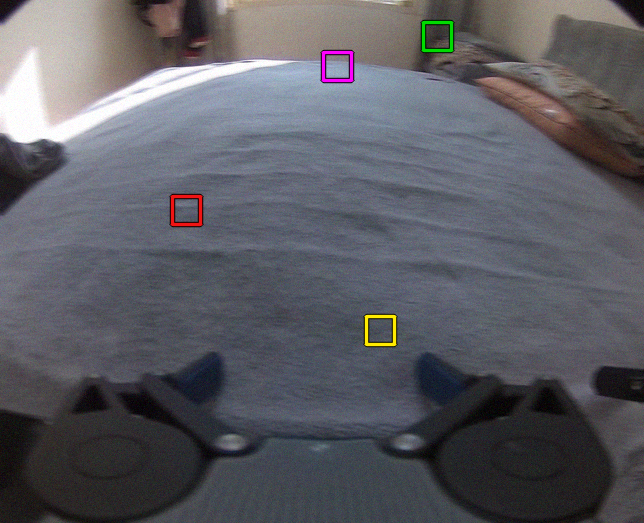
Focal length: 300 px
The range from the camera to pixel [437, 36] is one hundred fifty-six centimetres.
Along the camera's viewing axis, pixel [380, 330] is seventeen centimetres out.
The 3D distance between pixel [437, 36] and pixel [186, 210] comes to two hundred forty-four centimetres.
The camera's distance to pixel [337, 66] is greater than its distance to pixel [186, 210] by seventy-five centimetres.
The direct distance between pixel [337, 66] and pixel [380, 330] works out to one hundred twenty-two centimetres.
